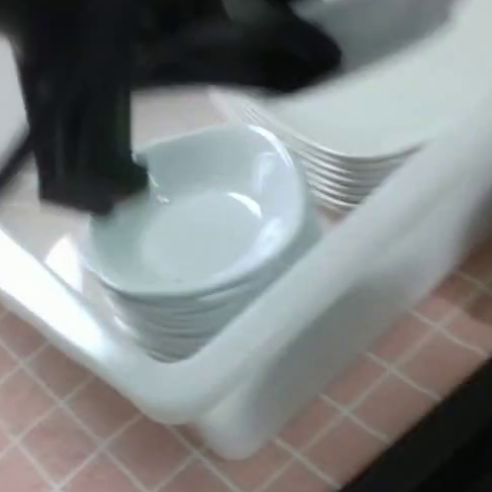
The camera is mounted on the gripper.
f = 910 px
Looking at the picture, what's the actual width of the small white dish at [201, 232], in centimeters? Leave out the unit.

12.2

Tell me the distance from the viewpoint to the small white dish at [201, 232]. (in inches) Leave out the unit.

19.4

